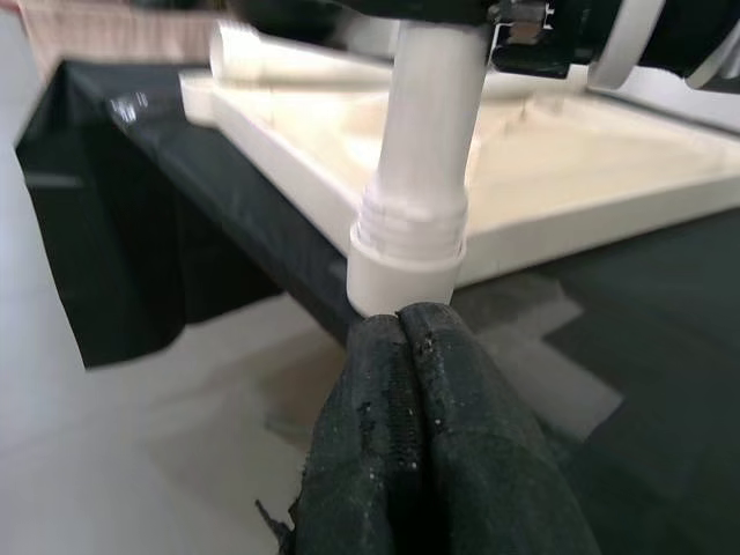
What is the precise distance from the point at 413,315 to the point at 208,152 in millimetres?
320

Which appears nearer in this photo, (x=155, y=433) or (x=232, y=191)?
(x=232, y=191)

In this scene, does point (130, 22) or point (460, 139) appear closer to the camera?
point (460, 139)

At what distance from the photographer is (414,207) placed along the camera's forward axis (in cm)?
18.5

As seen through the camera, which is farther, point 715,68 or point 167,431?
point 167,431

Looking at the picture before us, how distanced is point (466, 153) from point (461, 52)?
0.127ft

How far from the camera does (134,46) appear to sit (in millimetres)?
1121

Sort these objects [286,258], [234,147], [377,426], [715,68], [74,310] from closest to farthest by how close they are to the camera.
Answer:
1. [377,426]
2. [715,68]
3. [286,258]
4. [234,147]
5. [74,310]

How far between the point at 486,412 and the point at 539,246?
22.1cm

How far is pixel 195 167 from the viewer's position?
0.336 meters

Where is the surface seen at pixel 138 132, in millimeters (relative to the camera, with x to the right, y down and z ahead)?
(-195, -120, 389)

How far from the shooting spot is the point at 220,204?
11.64 inches

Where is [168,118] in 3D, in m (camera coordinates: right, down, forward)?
(-0.181, -0.140, 0.413)

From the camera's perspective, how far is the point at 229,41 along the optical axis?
1.201ft

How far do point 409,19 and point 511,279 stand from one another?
15.9cm

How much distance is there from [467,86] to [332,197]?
0.105m

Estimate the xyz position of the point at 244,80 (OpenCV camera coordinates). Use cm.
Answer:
(-10.8, -16.4, 39.2)

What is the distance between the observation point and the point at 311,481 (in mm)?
62

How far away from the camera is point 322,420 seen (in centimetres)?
6.9

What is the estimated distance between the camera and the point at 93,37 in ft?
3.489

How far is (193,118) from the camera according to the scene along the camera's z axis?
1.334 feet

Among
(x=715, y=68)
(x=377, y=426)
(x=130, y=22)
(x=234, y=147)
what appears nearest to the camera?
(x=377, y=426)
